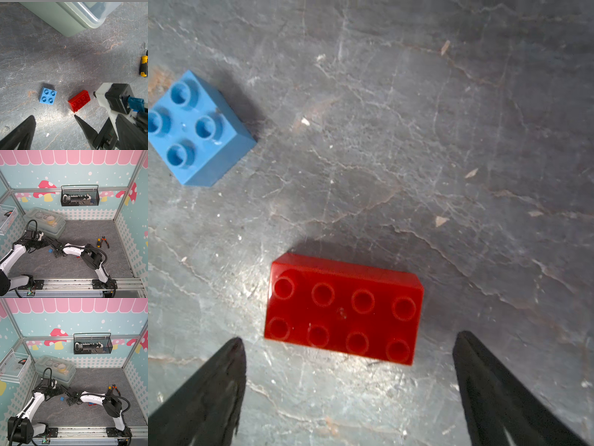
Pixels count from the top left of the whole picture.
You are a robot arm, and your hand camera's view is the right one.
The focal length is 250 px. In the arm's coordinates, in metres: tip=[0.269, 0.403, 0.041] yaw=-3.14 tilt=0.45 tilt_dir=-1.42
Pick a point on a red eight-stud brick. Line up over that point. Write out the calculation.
Red eight-stud brick: at (344, 309)
Spot straight below the gripper: (350, 349)
Offset right in the image ≈ -0.003 m
Offset up in the image ≈ 0.015 m
Image right, in the arm's axes = (cos(yaw), sin(yaw)) = (cos(-3.14), sin(-3.14)) = (-1.000, -0.002)
Image up, in the arm's axes = (-sin(yaw), cos(yaw)) = (0.002, -1.000)
Move = offset right * image right + offset up * image up = -0.003 * (-1.000, -0.002) + 0.015 * (0.002, -1.000) = (0.003, -0.015) m
Goal = tip + move = (0.269, 0.403) + (0.003, -0.015) = (0.272, 0.388) m
Length of the move = sqrt(0.003^2 + (-0.015)^2) = 0.015 m
Already lined up (within 0.02 m)? 0.015 < 0.02, so yes
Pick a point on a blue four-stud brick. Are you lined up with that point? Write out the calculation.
Blue four-stud brick: at (193, 129)
Spot straight below the gripper: (350, 349)
Offset right in the image ≈ -0.063 m
Offset up in the image ≈ 0.083 m
Image right, in the arm's axes = (cos(yaw), sin(yaw)) = (cos(-3.14), sin(-3.14)) = (-1.000, -0.002)
Image up, in the arm's axes = (-sin(yaw), cos(yaw)) = (0.002, -1.000)
Move = offset right * image right + offset up * image up = -0.063 * (-1.000, -0.002) + 0.083 * (0.002, -1.000) = (0.063, -0.083) m
Goal = tip + move = (0.269, 0.403) + (0.063, -0.083) = (0.332, 0.320) m
Length of the move = sqrt(0.063^2 + (-0.083)^2) = 0.104 m
Lined up (within 0.02 m)? 0.104 >= 0.02, so no
